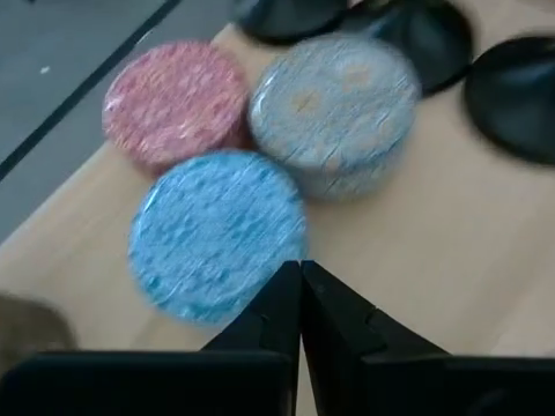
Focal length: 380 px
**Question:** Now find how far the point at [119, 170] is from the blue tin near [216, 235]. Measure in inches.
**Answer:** 3.7

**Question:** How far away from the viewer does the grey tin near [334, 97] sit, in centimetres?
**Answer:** 14.0

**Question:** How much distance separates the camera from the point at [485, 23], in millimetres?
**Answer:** 191

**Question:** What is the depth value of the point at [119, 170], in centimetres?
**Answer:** 18.7

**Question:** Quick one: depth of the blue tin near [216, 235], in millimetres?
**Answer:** 121

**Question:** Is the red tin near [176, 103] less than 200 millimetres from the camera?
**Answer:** Yes

